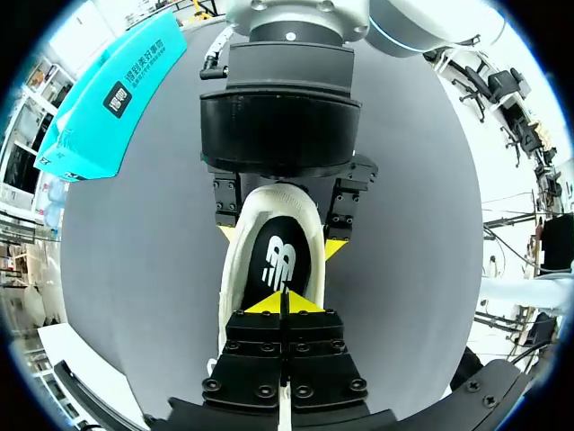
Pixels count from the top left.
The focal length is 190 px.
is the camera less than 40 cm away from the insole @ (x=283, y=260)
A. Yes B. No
A
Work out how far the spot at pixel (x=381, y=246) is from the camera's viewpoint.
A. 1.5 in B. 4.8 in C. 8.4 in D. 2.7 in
C
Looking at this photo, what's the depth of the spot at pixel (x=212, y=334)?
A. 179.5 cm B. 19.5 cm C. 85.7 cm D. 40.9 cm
B
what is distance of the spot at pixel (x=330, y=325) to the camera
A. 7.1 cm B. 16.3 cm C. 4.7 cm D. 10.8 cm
A
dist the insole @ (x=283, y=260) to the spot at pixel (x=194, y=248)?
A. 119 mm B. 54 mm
A
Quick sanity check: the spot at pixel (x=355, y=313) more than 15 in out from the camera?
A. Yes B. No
B
